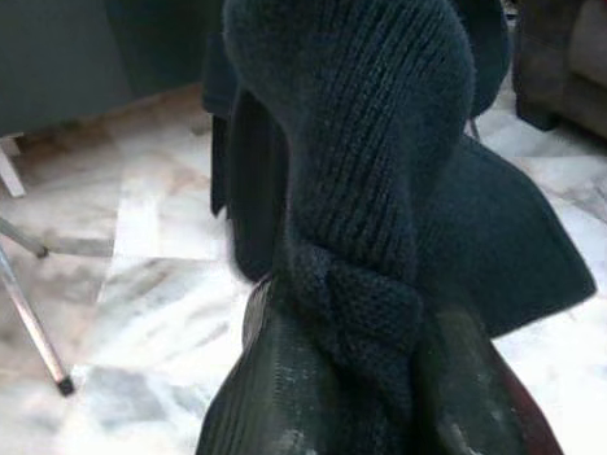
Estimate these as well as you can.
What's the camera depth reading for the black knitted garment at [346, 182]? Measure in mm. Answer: 65 millimeters
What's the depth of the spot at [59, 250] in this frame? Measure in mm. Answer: 1320 millimeters
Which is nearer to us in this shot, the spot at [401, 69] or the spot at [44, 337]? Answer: The spot at [401, 69]
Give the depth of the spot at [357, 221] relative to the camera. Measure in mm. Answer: 63 millimeters
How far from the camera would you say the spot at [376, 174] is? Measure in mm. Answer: 64 millimeters
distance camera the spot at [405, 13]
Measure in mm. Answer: 63 millimeters
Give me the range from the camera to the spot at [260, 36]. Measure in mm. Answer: 74 millimeters
